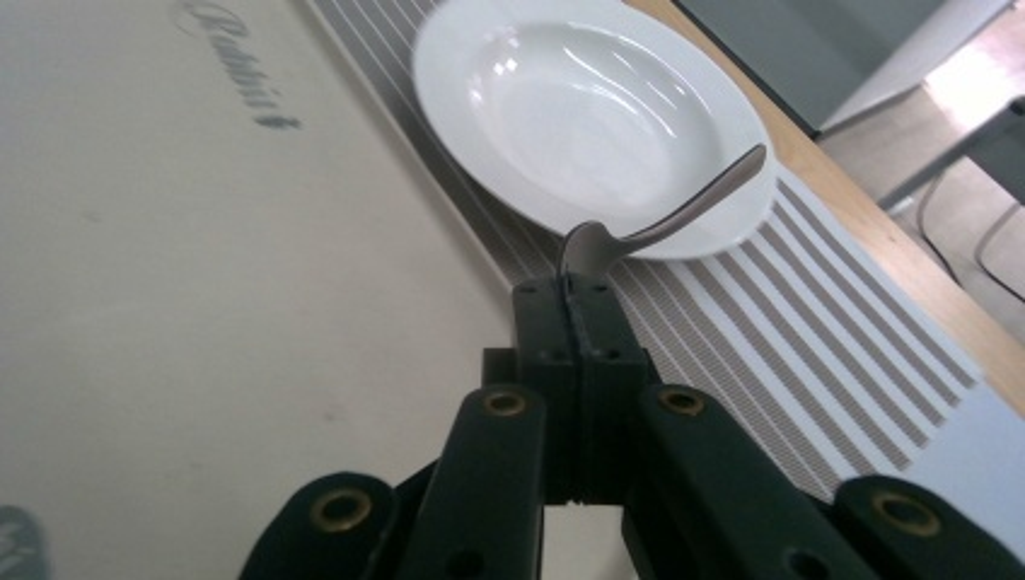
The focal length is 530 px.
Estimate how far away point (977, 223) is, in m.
2.132
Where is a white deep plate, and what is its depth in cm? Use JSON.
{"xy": [588, 114], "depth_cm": 31.2}
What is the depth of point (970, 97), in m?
2.387
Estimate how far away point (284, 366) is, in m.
0.196
